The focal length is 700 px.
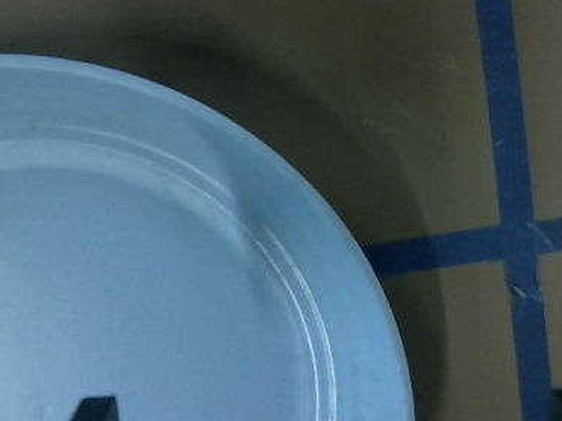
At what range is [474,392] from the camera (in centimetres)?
21.1

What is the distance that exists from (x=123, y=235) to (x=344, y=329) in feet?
0.22

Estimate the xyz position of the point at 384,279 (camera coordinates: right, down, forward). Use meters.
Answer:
(0.030, 0.020, 0.203)

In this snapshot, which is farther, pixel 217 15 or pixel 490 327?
pixel 490 327

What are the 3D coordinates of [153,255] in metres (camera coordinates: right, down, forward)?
(-0.035, 0.012, 0.196)

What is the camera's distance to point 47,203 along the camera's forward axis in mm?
191

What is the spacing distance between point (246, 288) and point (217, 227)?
0.063ft

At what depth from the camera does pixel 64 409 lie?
0.20 meters

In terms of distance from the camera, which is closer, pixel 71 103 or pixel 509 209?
pixel 71 103

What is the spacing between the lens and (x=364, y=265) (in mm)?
179

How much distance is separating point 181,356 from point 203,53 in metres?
0.09

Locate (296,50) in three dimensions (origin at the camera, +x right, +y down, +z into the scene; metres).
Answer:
(0.004, -0.044, 0.189)

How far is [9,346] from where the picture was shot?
198mm

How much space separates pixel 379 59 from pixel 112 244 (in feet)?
0.29

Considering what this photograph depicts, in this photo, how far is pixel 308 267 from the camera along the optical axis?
0.19 m

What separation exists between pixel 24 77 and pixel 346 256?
0.09m

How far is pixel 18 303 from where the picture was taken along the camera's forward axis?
0.643 ft

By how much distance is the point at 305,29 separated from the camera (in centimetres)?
18.8

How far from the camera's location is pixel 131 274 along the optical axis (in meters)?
0.20

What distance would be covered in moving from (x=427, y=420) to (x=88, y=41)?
146 mm
